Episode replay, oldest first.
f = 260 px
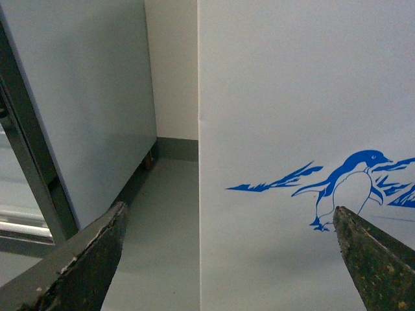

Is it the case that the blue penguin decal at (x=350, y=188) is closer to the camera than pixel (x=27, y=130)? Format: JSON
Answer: {"estimate": true}
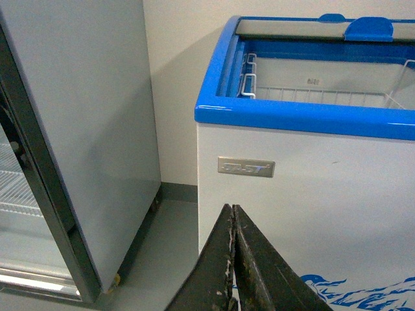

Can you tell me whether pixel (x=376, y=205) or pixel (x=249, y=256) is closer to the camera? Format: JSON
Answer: {"estimate": "pixel (x=249, y=256)"}
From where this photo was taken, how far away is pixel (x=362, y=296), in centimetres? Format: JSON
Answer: {"estimate_cm": 44.3}
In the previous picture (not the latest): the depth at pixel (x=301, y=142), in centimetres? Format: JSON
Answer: {"estimate_cm": 27.5}
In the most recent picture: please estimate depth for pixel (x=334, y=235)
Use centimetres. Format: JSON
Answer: {"estimate_cm": 36.9}
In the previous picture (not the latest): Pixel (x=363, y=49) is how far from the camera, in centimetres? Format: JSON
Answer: {"estimate_cm": 22.3}
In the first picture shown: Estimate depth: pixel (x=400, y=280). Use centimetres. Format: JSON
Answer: {"estimate_cm": 6.9}
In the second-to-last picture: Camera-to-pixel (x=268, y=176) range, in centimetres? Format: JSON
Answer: {"estimate_cm": 30.4}
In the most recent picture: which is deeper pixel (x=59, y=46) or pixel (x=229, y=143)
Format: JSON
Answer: {"estimate": "pixel (x=59, y=46)"}
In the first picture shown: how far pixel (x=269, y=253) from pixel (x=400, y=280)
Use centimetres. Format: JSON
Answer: {"estimate_cm": 32.8}
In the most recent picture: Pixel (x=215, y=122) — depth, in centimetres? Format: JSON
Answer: {"estimate_cm": 30.3}
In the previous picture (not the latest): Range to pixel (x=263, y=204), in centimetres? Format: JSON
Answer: {"estimate_cm": 32.9}
